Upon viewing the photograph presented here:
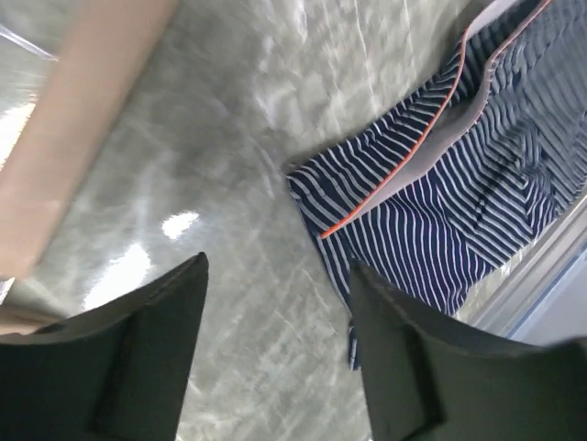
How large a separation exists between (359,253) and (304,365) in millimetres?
97

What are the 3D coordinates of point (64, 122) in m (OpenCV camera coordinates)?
(-0.102, -0.045, 0.160)

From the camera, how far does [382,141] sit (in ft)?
0.758

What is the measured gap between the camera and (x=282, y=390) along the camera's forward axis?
27.3 centimetres

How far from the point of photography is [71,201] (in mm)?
171

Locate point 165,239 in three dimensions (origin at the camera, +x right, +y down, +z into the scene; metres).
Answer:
(-0.070, 0.009, 0.197)

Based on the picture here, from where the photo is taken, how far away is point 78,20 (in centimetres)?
15.0

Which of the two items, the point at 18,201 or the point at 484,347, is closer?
the point at 484,347

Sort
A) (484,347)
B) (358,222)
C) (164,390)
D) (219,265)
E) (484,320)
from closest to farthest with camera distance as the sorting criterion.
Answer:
(484,347), (164,390), (219,265), (358,222), (484,320)

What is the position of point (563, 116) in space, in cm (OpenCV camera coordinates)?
(23.5, -9.2, 30.7)

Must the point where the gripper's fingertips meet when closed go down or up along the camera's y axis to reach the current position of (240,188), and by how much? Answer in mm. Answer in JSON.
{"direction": "up", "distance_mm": 37}

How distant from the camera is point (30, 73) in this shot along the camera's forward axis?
0.149m

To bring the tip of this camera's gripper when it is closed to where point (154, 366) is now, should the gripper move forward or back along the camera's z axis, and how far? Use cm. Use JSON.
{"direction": "back", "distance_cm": 5.5}

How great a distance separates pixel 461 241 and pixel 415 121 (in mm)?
114

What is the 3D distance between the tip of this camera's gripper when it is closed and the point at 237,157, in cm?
7.7

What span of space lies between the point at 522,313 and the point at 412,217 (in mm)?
233

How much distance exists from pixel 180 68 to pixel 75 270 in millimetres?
115

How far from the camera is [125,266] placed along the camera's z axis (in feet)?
0.631

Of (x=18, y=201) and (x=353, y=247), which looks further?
(x=353, y=247)

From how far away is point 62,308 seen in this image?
0.609 ft

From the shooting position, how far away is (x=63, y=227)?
0.569ft

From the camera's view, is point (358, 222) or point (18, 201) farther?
point (358, 222)

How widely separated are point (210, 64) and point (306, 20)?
0.190ft

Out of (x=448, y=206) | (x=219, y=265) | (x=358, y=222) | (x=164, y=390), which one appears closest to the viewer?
(x=164, y=390)

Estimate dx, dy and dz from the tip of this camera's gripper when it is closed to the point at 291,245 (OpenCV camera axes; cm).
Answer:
(0.5, -0.3, 8.4)

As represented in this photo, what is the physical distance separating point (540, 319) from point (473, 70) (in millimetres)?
311

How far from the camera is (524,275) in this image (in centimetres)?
36.6
